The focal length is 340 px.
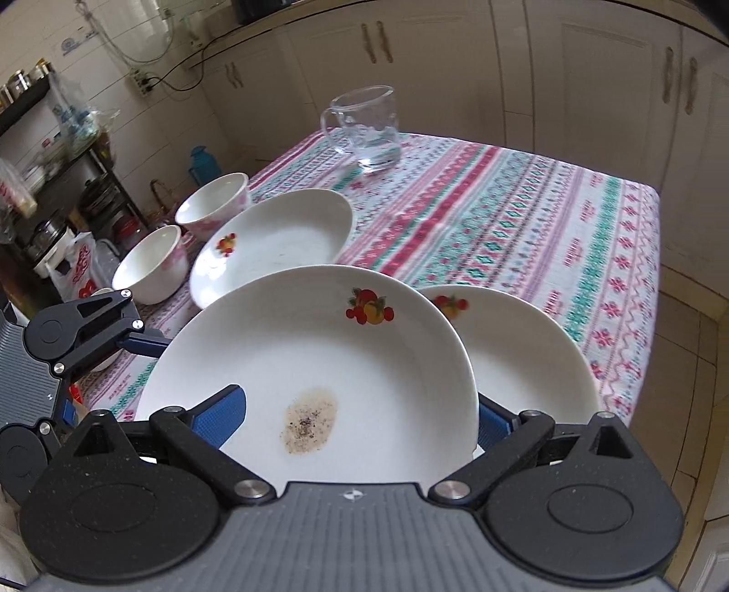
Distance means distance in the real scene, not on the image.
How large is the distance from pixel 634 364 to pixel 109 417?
0.926 feet

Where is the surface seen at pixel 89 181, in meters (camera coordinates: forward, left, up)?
(1.139, 1.250, 0.620)

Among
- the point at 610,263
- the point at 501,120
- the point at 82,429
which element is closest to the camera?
the point at 82,429

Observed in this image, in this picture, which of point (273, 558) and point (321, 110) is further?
point (321, 110)

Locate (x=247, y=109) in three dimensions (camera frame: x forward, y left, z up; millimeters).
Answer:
(1381, 525, 994)

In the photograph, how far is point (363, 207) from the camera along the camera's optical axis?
364 millimetres

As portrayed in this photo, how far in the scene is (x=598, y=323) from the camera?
20.1cm

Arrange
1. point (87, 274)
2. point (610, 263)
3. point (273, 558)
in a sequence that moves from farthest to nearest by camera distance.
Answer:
point (87, 274) > point (610, 263) > point (273, 558)

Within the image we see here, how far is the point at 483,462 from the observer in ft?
0.214

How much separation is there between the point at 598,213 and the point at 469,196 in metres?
0.140

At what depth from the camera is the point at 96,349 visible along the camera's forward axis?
158 mm

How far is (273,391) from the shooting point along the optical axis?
17.1 cm

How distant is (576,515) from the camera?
0.138 ft

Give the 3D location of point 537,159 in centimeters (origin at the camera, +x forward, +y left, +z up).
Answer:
(33.8, -22.1, 18.8)

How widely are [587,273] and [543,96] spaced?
26.96 inches

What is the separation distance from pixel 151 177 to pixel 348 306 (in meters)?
1.810

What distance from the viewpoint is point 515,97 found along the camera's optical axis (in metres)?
0.665

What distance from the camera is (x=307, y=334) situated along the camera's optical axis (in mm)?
181

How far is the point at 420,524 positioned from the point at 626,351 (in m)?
0.224

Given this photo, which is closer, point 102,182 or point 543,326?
point 543,326

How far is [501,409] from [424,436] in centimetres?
3.7

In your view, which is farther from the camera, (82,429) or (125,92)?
(125,92)

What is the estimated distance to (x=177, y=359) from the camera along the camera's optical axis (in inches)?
6.45
